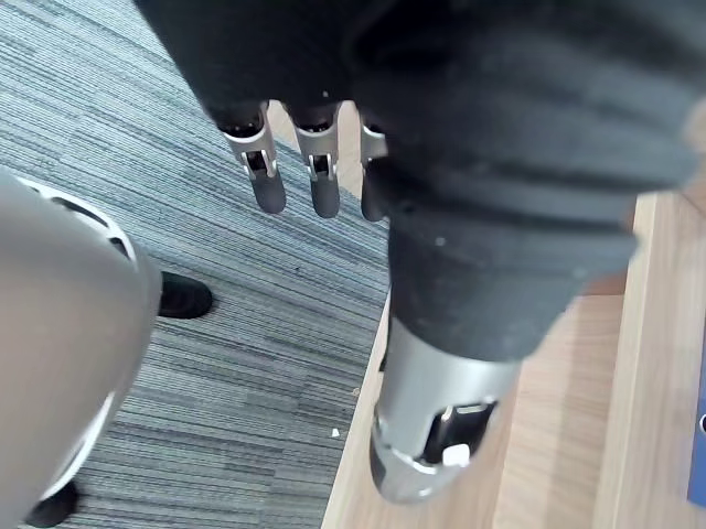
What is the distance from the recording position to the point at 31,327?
0.317 feet

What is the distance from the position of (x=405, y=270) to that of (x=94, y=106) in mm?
676

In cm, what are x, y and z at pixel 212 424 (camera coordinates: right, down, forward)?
(-24.7, 24.7, 54.7)

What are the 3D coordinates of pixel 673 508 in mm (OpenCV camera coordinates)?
(278, 211, 293)

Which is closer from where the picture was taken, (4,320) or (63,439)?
(4,320)

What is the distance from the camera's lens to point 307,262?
25.41 inches

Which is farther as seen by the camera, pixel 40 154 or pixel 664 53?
pixel 40 154

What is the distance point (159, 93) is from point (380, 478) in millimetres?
683

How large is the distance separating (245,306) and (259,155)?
49.0cm

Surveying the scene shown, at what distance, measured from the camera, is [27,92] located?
1.564 ft

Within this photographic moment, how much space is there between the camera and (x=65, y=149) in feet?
1.618

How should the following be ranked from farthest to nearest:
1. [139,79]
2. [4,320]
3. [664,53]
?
[139,79] > [4,320] > [664,53]

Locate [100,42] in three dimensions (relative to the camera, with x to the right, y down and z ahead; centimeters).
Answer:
(-41.5, -36.6, 52.3)

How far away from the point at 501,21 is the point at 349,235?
0.659 metres

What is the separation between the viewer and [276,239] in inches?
24.47

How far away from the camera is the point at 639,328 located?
1.012 ft

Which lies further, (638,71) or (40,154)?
(40,154)

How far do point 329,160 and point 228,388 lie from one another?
1.697ft

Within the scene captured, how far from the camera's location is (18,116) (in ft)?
1.543

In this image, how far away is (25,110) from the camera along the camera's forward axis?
1.558ft

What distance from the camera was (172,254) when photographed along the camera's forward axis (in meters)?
0.544

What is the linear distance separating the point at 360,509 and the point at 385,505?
0.053 m

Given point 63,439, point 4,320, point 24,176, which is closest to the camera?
point 4,320
